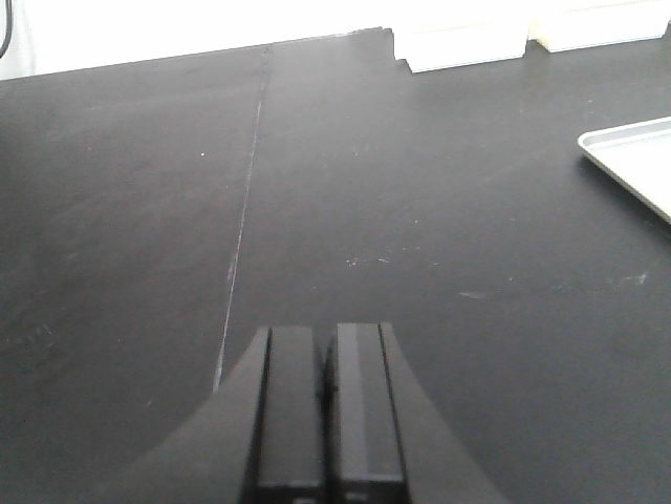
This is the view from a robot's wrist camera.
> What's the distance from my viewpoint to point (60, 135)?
Its depth is about 574 millimetres.
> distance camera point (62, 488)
It's 238 millimetres away.
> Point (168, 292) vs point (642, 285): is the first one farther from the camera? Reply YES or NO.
YES.
